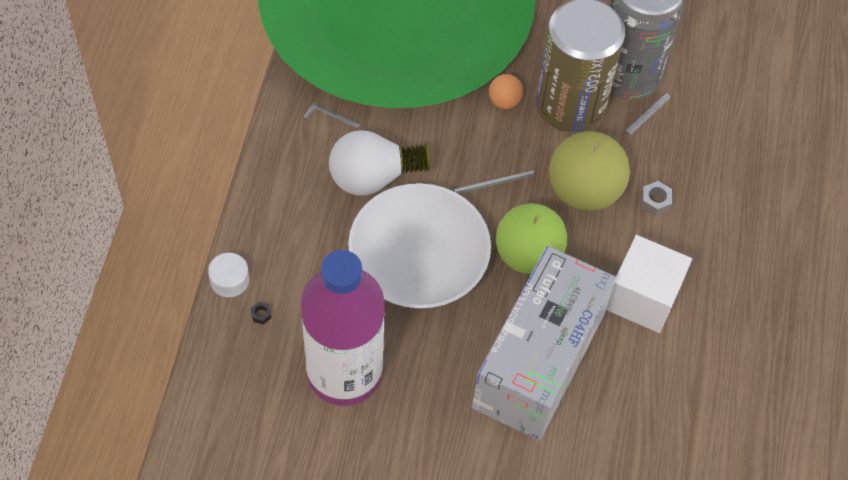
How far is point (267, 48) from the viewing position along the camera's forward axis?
2366 mm

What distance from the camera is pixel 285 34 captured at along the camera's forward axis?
137.2 cm

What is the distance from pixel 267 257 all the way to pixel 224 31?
1177 millimetres

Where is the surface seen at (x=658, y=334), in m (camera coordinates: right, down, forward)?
(0.201, 0.081, 1.251)

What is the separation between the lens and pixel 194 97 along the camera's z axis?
7.593 ft

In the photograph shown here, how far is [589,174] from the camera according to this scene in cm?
125.7

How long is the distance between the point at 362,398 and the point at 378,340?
0.291ft

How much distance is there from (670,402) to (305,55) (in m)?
0.465

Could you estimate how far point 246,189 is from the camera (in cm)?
130.7

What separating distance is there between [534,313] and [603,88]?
0.238 m

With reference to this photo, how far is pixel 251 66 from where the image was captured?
2348mm

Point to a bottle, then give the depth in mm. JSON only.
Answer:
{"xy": [343, 330], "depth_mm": 1092}

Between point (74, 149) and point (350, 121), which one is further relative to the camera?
point (74, 149)

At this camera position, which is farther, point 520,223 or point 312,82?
point 312,82

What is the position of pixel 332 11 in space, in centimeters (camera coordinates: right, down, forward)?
(-8.8, -22.0, 140.3)

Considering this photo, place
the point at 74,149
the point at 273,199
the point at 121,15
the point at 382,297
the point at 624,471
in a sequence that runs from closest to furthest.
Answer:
1. the point at 382,297
2. the point at 624,471
3. the point at 273,199
4. the point at 74,149
5. the point at 121,15

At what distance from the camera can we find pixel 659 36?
128.1cm

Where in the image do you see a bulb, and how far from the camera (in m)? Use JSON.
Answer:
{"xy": [373, 162], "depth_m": 1.264}

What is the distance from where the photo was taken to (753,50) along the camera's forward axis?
1403 millimetres
